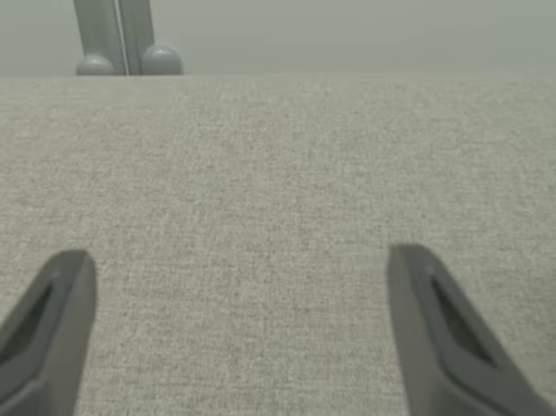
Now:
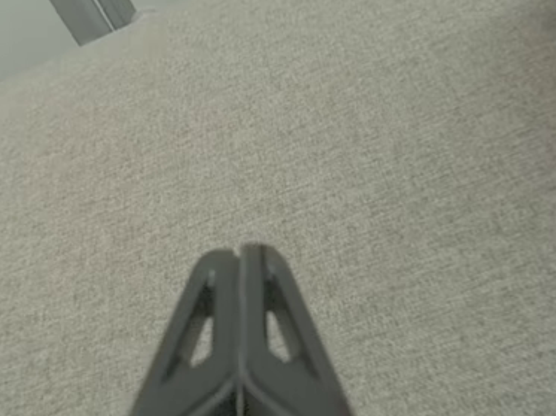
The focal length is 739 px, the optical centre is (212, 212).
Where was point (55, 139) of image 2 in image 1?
[39, 189]
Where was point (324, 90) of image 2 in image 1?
[355, 273]
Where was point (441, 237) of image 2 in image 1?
out of view
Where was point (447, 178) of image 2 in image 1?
out of view
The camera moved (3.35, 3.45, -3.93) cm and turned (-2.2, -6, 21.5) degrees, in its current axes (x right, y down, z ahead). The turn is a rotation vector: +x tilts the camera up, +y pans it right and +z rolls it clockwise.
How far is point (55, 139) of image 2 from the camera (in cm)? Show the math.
Same point in image 1: (39, 189)
Lens distortion: small
With the camera's turn undone = (39, 189) rotated by (2.2, 6, -21.5) degrees = (115, 212)
Disparity in y = 212 - 139 = 73 px
Pixels from centre = 212 - 212 = 0 px
Depth = (focal length * move down - pixels from centre * move ahead) / disparity = (739 * 3.45 - 0 * (-3.93)) / 73 = (2549.55 - 0) / 73 = 2549.55 / 73 = 34.9 cm
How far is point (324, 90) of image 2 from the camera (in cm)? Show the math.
Same point in image 1: (355, 273)
Lens distortion: small
With the camera's turn undone = (355, 273) rotated by (2.2, 6, -21.5) degrees = (443, 174)
Disparity in x = 443 - 324 = 119 px
Pixels from centre = 443 - 212 = 231 px
Depth = (focal length * move right - pixels from centre * move ahead) / disparity = (739 * 3.35 - 231 * (-3.93)) / 119 = (2475.65 - (-907.83)) / 119 = 3383.48 / 119 = 28.4 cm
